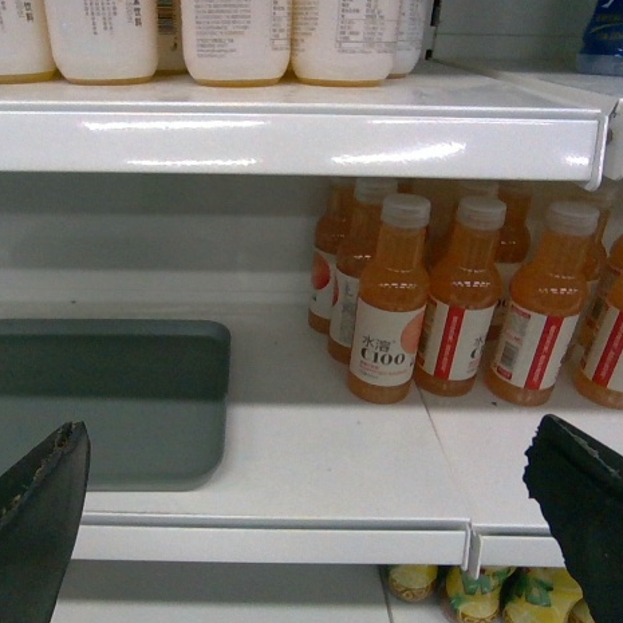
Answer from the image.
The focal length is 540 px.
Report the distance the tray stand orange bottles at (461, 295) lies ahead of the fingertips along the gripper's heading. About 35.6 cm.
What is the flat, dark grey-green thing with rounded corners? It looks like a shallow, empty tray.
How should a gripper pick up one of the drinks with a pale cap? Grip it around the body, keeping it upright.
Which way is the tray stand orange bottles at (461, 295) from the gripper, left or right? Right, no doubt.
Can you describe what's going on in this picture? A gripper with two dark fingers is facing white store-style shelves. The middle shelf has a shallow tray on the left and a cluster of orange drinks on the right, while white containers stand on the shelf above. Some yellow and green packages are partly visible at the bottom.
